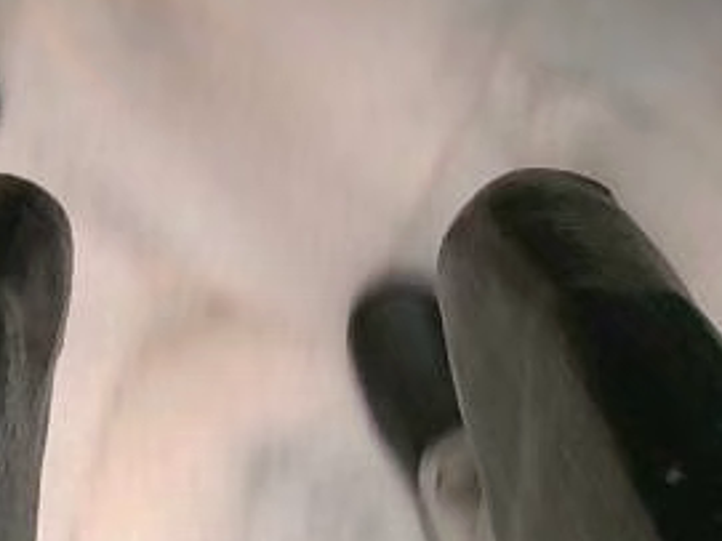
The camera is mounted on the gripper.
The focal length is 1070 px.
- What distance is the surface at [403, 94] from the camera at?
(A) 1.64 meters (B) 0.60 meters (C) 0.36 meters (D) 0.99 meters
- B
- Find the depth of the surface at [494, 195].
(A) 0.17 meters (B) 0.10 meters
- B
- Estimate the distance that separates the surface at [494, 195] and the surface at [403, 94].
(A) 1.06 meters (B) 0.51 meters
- B
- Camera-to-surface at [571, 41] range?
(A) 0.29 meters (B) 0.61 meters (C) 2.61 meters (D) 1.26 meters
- B
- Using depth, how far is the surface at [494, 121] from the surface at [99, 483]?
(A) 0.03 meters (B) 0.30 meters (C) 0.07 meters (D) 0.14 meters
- B
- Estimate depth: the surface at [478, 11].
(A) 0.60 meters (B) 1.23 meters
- A
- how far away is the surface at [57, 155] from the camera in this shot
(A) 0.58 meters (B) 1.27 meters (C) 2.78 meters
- A
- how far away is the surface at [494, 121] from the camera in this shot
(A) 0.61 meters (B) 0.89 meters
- A
